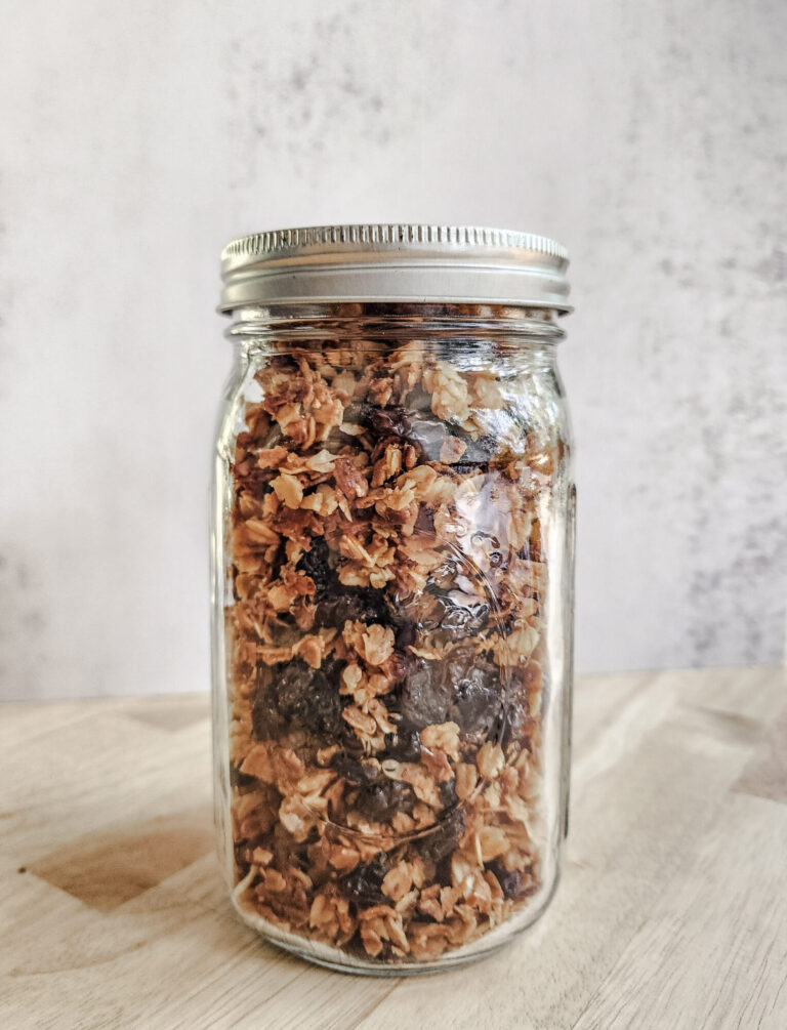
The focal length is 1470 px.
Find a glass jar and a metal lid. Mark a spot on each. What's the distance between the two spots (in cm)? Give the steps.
Glass jar: pixel (392, 592), depth: about 35.7 cm
Metal lid: pixel (396, 268), depth: about 35.2 cm
Difference across the image: about 7.8 cm
Depth difference = 35.7 - 35.2 = 0.5 cm
Distance = sqrt(difference across the image^2 + depth difference^2) = sqrt(7.8^2 + 0.5^2) = 7.8 cm
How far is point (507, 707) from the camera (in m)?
0.375
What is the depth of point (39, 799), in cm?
47.4
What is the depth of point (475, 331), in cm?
36.7
